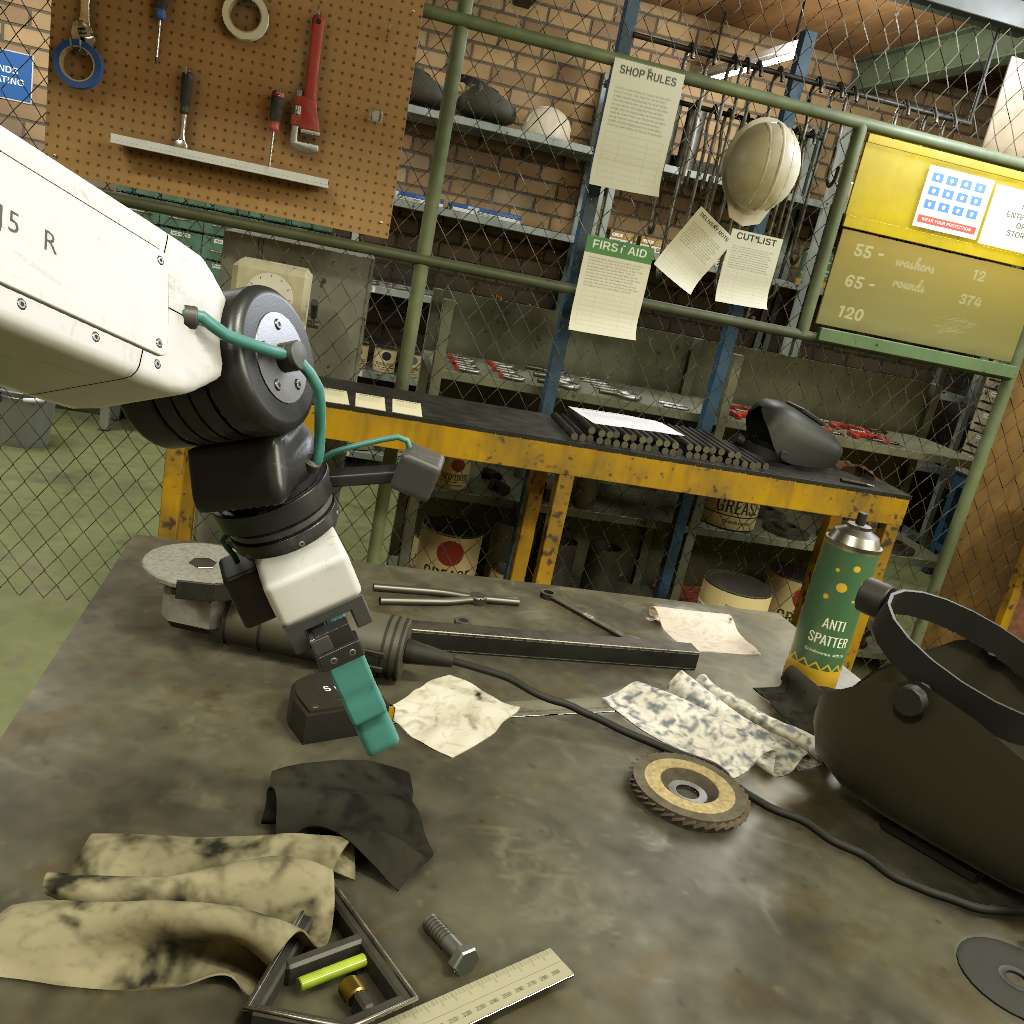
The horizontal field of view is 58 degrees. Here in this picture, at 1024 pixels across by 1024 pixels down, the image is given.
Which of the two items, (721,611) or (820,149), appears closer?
(721,611)

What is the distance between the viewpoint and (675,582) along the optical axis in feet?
10.92

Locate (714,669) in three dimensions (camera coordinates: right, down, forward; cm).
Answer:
(24.6, 19.1, 111.2)

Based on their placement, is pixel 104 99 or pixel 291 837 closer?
pixel 291 837

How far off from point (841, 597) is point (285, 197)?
6.531 ft

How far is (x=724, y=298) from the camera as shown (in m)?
2.84

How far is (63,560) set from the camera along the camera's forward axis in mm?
3142

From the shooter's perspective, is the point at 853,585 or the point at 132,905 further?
the point at 853,585

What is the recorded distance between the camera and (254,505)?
0.49 m

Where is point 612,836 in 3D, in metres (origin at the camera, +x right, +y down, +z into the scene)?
(0.082, 0.266, 0.750)

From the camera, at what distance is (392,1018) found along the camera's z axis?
52.6 cm

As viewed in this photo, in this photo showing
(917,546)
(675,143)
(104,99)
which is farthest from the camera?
(675,143)

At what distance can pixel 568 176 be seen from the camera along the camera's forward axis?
4965 mm

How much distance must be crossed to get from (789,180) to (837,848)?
226.6 cm

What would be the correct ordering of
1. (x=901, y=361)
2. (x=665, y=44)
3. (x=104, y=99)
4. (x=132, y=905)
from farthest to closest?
(x=901, y=361) > (x=665, y=44) > (x=104, y=99) > (x=132, y=905)

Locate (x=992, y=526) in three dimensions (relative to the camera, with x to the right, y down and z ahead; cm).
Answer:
(173.7, 5.2, 331.0)

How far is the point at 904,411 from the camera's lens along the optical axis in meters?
3.73

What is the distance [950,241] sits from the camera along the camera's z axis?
9.458ft

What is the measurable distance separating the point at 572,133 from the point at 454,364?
247.8cm

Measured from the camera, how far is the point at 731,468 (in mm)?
2612

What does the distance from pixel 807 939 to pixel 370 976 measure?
328 millimetres

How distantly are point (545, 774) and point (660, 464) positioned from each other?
1.84 meters

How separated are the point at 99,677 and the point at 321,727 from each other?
0.21 metres
